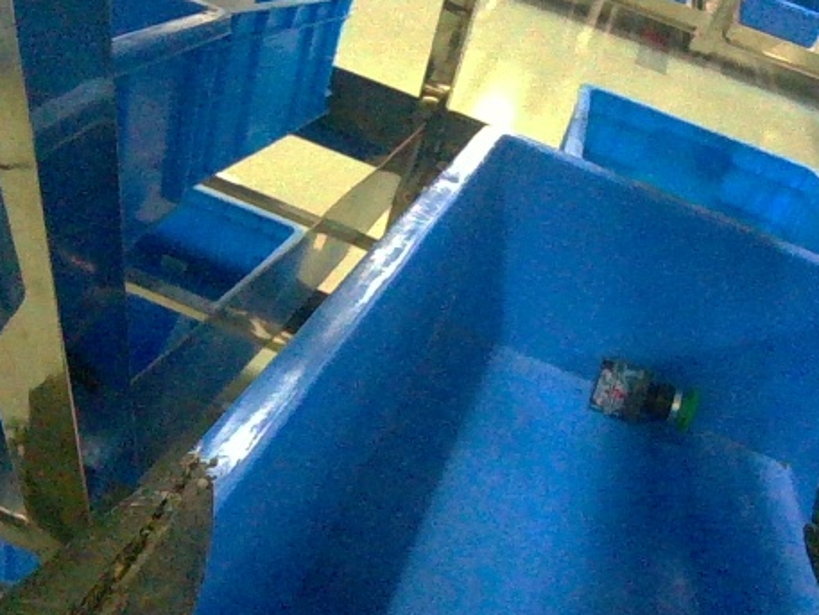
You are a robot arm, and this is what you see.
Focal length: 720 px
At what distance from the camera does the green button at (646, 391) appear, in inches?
22.4 in

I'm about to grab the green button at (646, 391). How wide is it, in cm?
4.0 cm

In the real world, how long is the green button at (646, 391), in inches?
3.2 in

